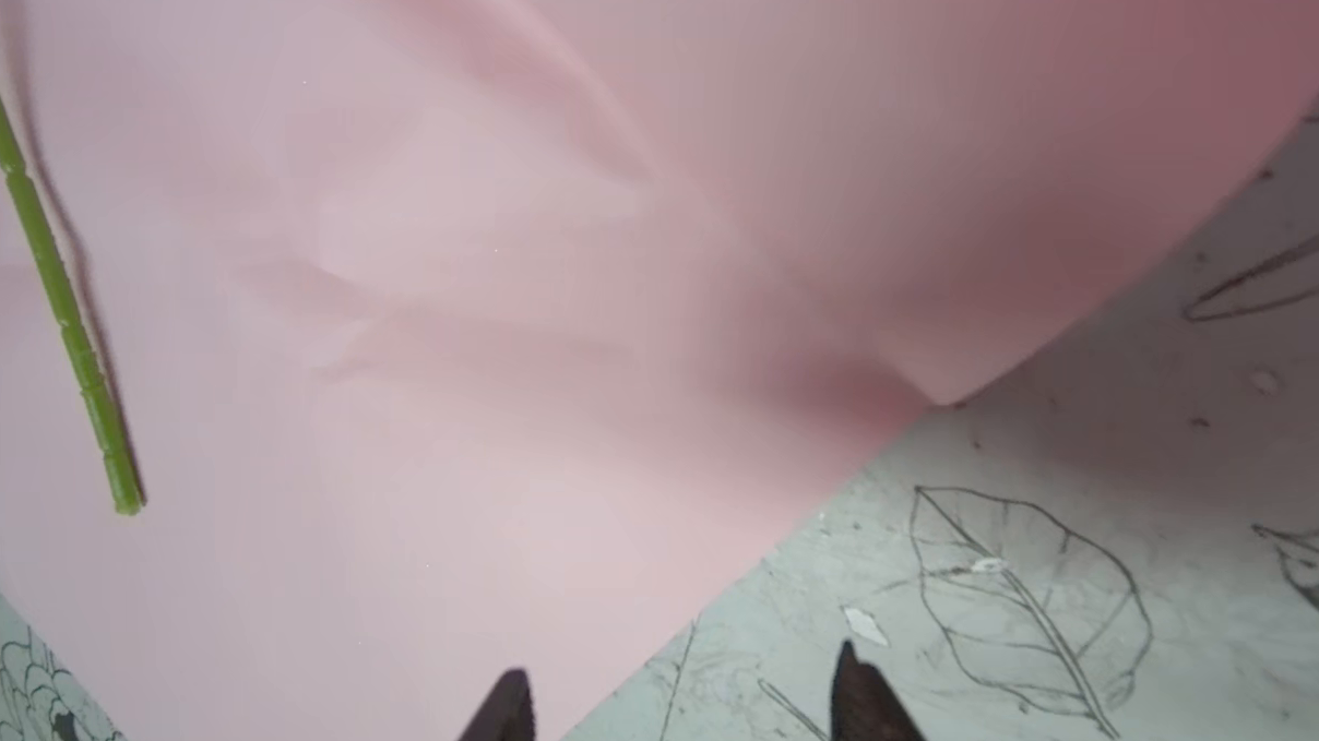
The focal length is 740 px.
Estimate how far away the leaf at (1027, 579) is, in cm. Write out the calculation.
Actual span ≈ 3.3 cm
Edges: (989, 688), (1051, 515)
Span in pixels = sqrt((1051 - 989)^2 + (688 - 515)^2) = 184 px
Distance = focal length * actual span / span in pixels = 740 * 3.3 / 184 = 13.3 cm
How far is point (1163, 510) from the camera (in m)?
0.117
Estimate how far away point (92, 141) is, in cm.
18.7
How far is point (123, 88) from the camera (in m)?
0.179
